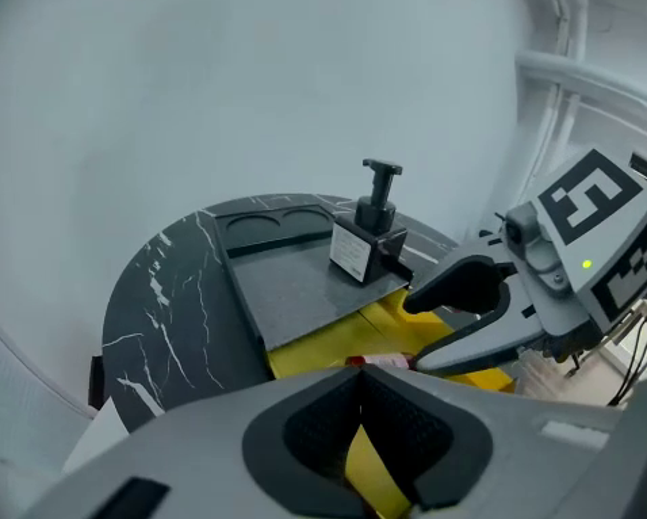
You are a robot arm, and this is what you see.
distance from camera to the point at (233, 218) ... 0.336 meters
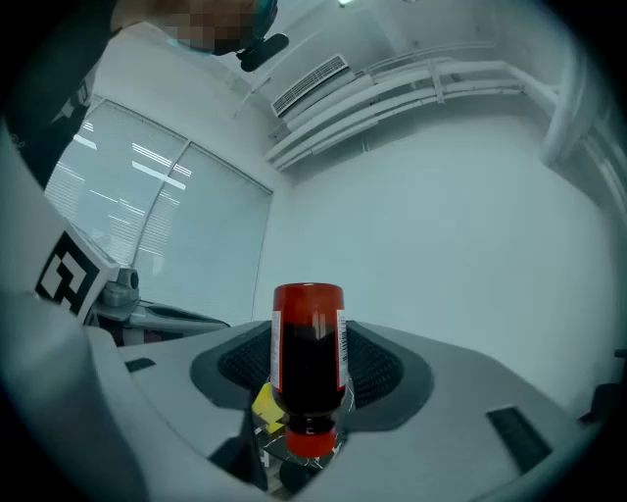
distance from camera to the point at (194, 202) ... 1.096 meters
